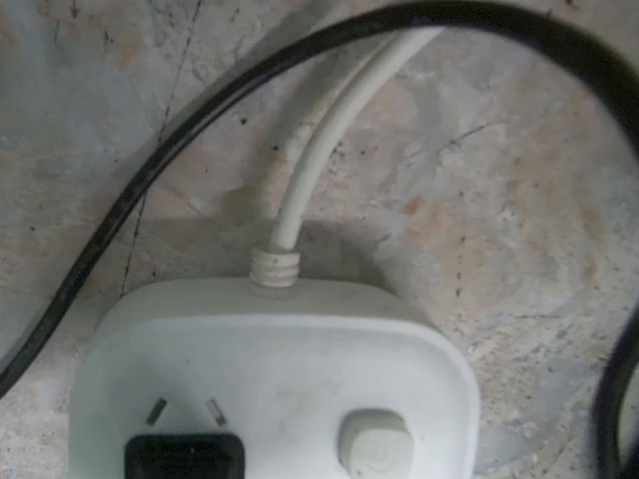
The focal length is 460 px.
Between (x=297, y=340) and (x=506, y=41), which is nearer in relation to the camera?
(x=297, y=340)

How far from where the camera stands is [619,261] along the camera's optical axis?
0.156 meters

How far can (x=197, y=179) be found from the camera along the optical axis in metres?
0.116

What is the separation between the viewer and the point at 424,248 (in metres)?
0.138

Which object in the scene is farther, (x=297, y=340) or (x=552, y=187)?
(x=552, y=187)

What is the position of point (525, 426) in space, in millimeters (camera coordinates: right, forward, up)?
(59, 161, -54)

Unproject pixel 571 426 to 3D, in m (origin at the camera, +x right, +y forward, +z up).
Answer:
(0.073, 0.165, -0.054)

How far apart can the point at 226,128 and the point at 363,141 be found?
1.39 inches

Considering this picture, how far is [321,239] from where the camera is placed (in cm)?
12.9

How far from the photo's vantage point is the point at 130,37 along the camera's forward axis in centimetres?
10.5

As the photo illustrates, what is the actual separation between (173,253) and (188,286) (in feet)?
0.037

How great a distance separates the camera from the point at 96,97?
105mm

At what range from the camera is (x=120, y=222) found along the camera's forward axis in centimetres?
11.0

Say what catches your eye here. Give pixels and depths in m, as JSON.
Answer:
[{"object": "white socket block", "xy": [320, 355], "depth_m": 0.104}, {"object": "black plug", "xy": [182, 463], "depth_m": 0.091}]

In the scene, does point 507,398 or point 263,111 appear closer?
point 263,111

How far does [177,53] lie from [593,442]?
6.49 inches

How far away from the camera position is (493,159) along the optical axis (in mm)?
138

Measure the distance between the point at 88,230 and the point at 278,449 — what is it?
0.070 m
